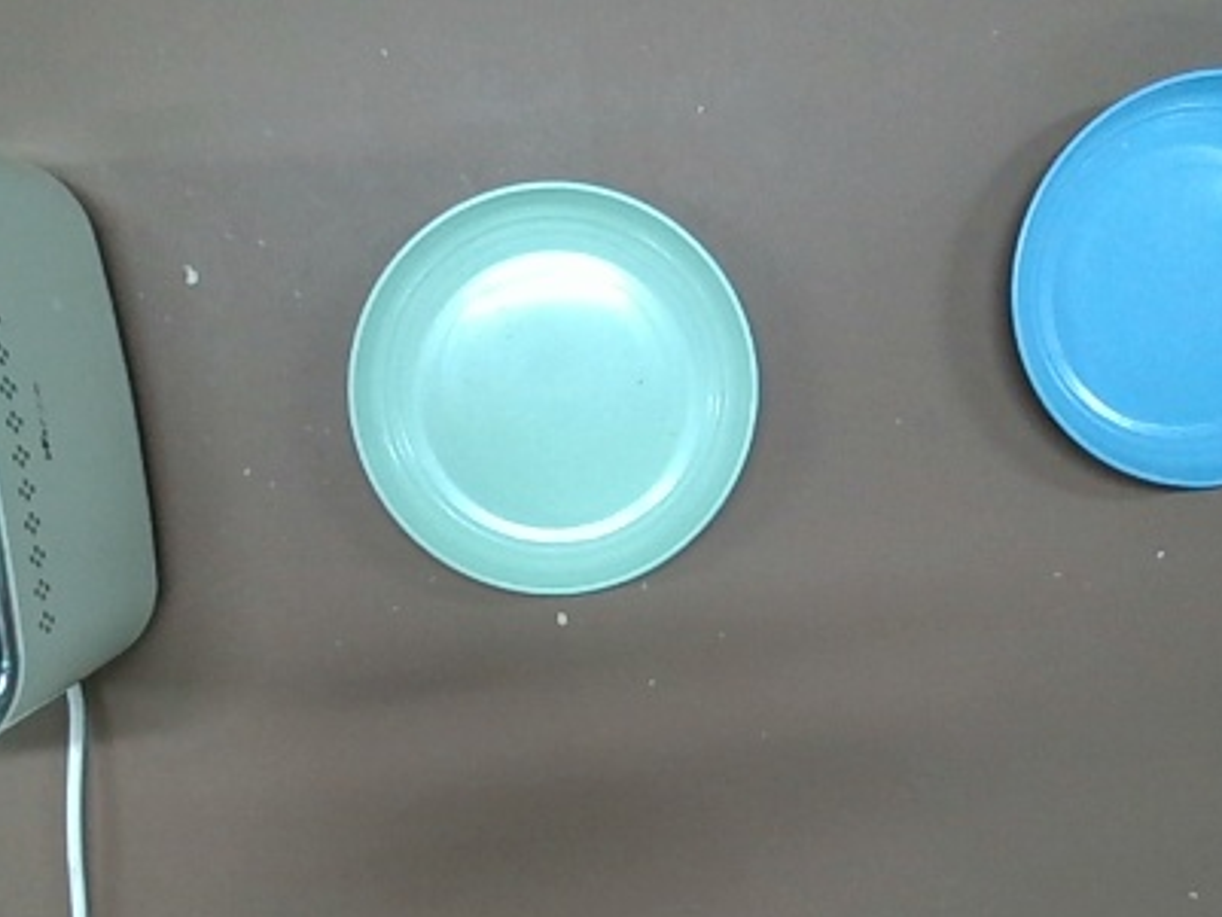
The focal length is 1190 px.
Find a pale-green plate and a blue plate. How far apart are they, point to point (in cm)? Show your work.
Pale-green plate: at (550, 385), depth ≈ 59.1 cm
Blue plate: at (1217, 272), depth ≈ 57.9 cm
Offset across the image ≈ 33.4 cm
Depth offset = 59.1 - 57.9 = 1.2 cm
Straight-line distance = √(offset across the image² + depth offset²) = √(33.4² + 1.2²) = 33.4 cm
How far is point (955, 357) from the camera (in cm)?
59.4
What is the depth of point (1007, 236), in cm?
58.4
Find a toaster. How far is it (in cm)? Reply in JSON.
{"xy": [41, 455], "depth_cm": 47.3}
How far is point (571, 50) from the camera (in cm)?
57.0
